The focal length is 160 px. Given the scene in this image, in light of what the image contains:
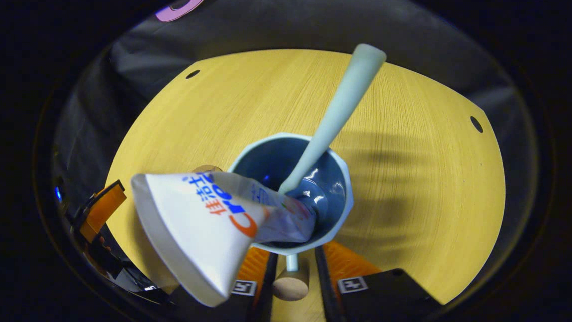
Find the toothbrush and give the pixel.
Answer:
(337, 110)

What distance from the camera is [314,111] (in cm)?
23.0

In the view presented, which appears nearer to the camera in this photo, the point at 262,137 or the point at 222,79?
the point at 262,137

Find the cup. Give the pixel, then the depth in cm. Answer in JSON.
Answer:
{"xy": [342, 185], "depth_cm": 9.4}

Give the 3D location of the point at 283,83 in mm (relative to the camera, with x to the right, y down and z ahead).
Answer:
(-7, -167, 271)

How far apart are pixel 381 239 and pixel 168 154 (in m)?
0.367

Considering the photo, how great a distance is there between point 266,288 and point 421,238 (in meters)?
0.198

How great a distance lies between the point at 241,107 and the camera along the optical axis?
10.16 inches

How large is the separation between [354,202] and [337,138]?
98 millimetres

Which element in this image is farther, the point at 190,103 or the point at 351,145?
the point at 190,103

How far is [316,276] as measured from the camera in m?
0.134

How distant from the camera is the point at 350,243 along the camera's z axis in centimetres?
14.6

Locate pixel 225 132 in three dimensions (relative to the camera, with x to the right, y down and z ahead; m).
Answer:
(-0.096, -0.053, 0.239)

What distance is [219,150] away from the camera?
8.91 inches

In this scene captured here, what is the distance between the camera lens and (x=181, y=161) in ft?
0.756

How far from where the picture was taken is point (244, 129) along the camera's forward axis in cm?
23.5

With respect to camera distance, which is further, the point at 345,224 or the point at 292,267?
the point at 345,224

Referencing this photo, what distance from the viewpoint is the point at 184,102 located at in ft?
1.007

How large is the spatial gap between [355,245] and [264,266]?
116 mm
